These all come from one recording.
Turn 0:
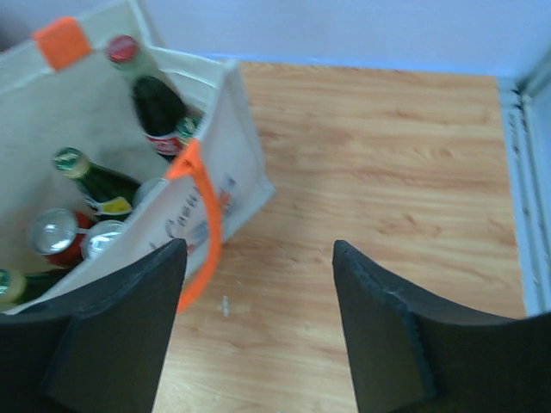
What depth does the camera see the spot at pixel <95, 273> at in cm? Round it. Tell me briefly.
I'd say 22 cm.
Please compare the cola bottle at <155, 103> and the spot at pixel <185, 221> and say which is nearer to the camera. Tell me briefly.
the spot at pixel <185, 221>
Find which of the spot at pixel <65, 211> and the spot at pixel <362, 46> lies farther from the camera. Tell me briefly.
It's the spot at pixel <362, 46>.
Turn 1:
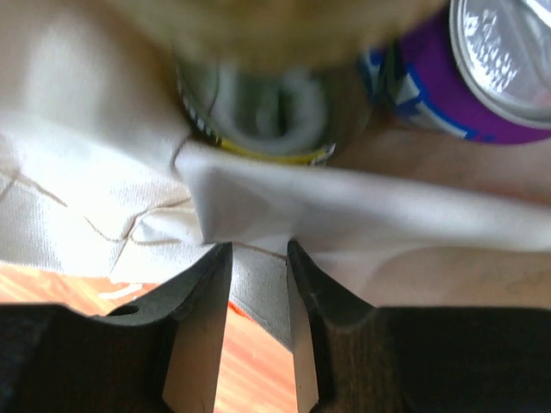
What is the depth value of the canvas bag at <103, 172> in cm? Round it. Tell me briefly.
Looks like 15 cm.
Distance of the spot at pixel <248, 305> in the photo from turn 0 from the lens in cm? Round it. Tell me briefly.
43 cm or so.
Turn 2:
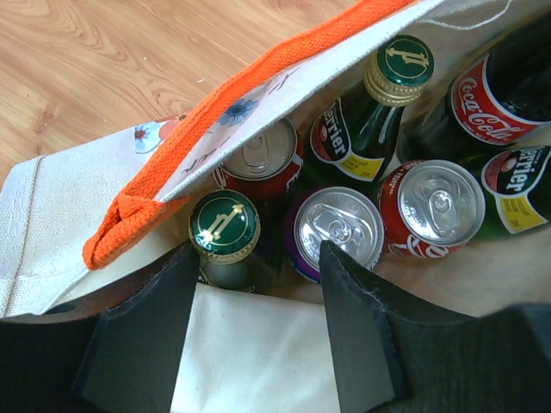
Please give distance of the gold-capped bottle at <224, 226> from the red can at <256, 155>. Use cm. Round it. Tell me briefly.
About 8 cm apart.
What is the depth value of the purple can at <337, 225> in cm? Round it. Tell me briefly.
That's 20 cm.
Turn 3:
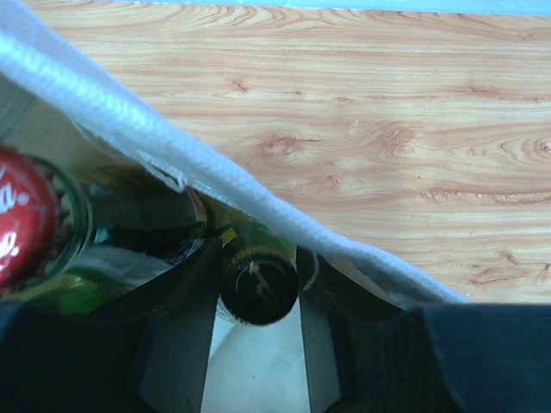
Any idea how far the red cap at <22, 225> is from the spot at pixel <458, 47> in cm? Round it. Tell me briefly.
Around 42 cm, point to point.
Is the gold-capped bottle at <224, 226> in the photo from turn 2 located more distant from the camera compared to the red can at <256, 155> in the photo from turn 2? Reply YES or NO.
NO
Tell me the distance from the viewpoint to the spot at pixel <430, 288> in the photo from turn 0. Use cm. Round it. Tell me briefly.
Around 43 cm.
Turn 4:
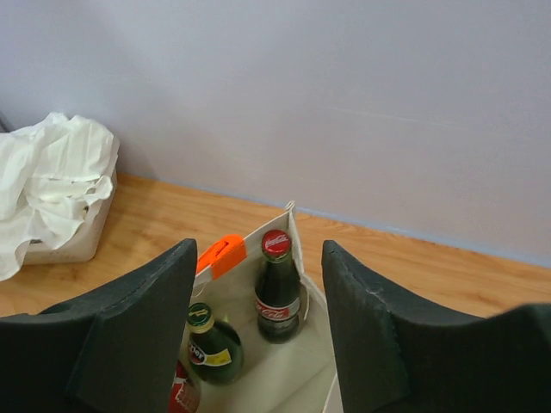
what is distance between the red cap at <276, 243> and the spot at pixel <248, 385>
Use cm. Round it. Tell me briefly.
Straight line: 25 cm.
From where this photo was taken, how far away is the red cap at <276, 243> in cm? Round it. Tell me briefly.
Somewhere near 33 cm.
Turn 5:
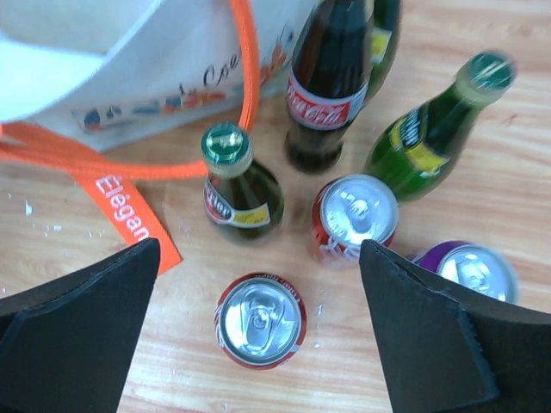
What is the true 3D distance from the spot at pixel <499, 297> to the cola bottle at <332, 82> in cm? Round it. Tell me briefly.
18 cm
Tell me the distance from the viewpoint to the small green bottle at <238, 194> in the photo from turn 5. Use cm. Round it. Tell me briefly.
Close to 22 cm.
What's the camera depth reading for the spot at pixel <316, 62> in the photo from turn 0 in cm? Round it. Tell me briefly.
Estimated at 57 cm.
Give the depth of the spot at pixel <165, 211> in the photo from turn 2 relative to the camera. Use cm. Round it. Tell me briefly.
Looks like 12 cm.
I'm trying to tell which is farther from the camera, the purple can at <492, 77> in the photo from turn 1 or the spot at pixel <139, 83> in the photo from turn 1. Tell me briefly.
I'd go with the spot at pixel <139, 83> in the photo from turn 1.
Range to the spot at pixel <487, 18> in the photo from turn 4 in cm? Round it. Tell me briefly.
I'd estimate 34 cm.
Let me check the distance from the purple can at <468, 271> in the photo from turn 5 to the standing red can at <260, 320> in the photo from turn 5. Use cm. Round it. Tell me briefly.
It's about 14 cm.
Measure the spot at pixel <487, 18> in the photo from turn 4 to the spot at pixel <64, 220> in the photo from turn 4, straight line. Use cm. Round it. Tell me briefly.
Just about 59 cm.
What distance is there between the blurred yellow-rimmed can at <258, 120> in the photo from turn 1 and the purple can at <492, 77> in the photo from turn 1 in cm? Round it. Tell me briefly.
About 6 cm.
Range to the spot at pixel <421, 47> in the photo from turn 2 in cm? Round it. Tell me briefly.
14 cm.
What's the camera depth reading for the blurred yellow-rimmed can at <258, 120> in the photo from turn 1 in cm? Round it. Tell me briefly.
Close to 11 cm.
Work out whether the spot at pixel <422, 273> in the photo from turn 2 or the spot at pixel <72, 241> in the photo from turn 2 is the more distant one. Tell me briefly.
It's the spot at pixel <422, 273> in the photo from turn 2.
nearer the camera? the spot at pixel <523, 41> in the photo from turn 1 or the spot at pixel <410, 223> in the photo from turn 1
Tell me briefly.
That's the spot at pixel <523, 41> in the photo from turn 1.
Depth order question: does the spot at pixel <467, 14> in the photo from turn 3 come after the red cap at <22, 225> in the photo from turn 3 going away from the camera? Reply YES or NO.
YES
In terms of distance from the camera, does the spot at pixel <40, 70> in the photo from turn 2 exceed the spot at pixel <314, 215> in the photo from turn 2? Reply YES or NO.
YES
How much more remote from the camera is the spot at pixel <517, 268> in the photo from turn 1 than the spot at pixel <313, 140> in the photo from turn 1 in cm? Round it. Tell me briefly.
by 4 cm
